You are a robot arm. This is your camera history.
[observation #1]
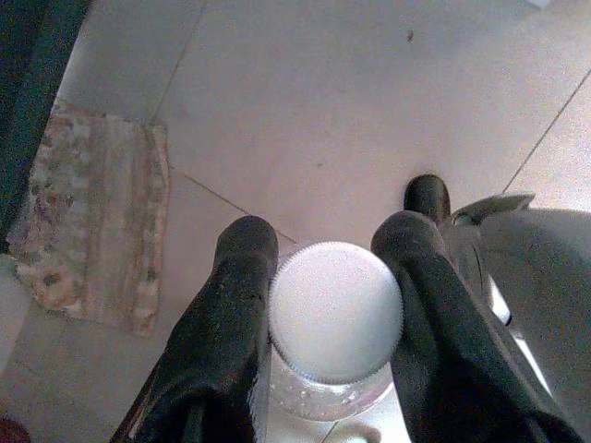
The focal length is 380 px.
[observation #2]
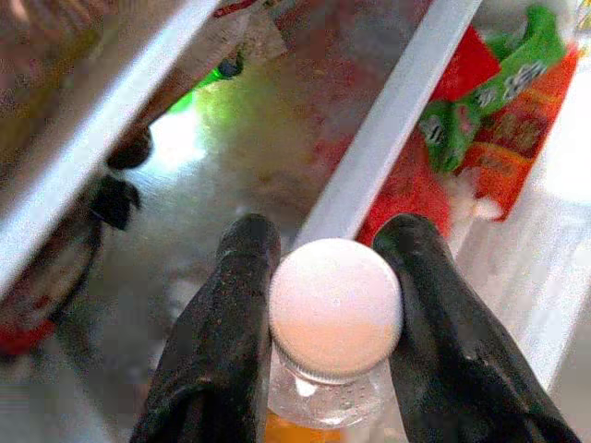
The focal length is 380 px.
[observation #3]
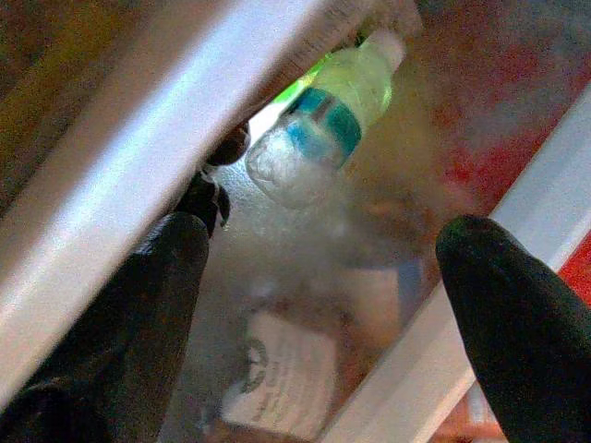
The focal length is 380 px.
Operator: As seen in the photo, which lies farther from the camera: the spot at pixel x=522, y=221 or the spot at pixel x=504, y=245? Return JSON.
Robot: {"answer": "spot at pixel x=522, y=221"}
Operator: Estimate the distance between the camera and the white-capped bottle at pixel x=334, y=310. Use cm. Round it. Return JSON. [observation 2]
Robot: {"answer_cm": 7}
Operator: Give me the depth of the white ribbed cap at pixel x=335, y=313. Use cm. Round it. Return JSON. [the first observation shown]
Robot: {"answer_cm": 7}
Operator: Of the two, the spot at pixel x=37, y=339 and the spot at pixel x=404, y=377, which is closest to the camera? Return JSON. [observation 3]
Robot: {"answer": "spot at pixel x=37, y=339"}
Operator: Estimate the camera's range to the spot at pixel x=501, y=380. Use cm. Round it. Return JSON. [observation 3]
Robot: {"answer_cm": 7}
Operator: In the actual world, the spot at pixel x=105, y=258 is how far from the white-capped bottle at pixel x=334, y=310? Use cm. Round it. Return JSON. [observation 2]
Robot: {"answer_cm": 37}
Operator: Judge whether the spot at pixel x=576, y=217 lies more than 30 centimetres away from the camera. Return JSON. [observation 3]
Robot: {"answer": false}
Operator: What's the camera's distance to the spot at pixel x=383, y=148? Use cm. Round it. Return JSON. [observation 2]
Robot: {"answer_cm": 25}
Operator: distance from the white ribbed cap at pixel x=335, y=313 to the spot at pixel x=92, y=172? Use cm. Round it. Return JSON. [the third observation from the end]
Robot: {"answer_cm": 76}
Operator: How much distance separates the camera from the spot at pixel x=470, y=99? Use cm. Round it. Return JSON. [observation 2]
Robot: {"answer_cm": 36}
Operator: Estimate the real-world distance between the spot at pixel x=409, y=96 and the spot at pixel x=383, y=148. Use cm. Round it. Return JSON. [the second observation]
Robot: {"answer_cm": 4}
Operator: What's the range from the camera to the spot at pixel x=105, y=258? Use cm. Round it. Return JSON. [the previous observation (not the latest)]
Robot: {"answer_cm": 38}
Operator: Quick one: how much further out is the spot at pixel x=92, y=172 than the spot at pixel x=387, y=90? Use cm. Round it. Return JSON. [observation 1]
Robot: {"answer_cm": 11}
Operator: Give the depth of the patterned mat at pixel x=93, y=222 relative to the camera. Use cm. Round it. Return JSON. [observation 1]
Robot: {"answer_cm": 73}
